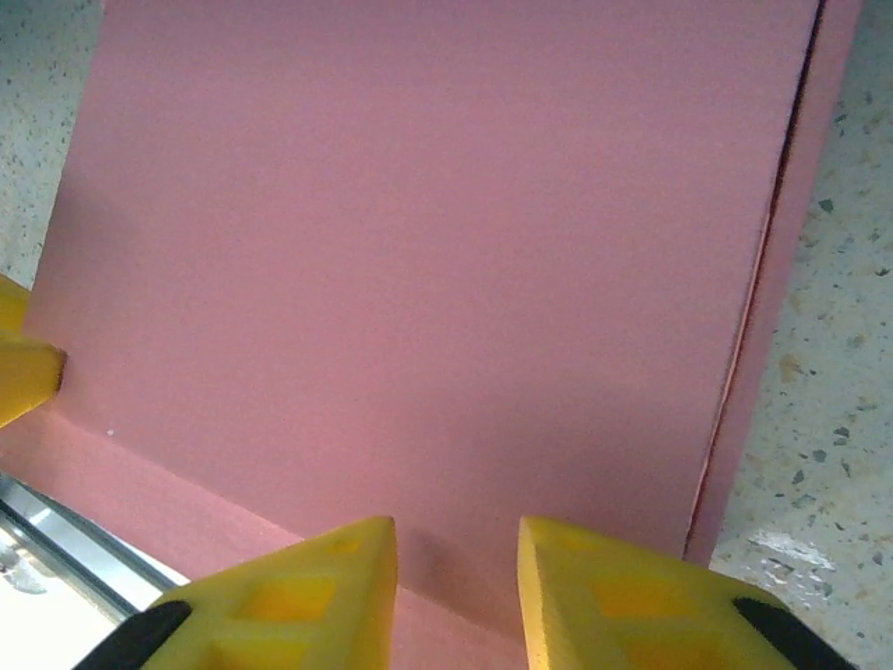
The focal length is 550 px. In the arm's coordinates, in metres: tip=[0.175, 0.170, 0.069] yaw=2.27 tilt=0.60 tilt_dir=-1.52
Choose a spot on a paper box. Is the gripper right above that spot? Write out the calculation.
Paper box: pixel (419, 251)
Spot straight below the gripper: (477, 525)
Offset right in the picture ≈ -0.016 m
Offset up in the picture ≈ 0.050 m
Picture right, in the arm's axes = (cos(yaw), sin(yaw)) = (cos(2.27), sin(2.27)) = (-0.644, 0.765)
Picture up, in the arm's axes = (-sin(yaw), cos(yaw)) = (-0.765, -0.644)
Move = offset right * picture right + offset up * picture up = -0.016 * (-0.644, 0.765) + 0.050 * (-0.765, -0.644) = (-0.028, -0.044) m
Goal = tip + move = (0.175, 0.170) + (-0.028, -0.044) = (0.147, 0.126) m
Length of the move = sqrt((-0.028)^2 + (-0.044)^2) = 0.052 m
Lined up (within 0.02 m)? 0.052 >= 0.02, so no
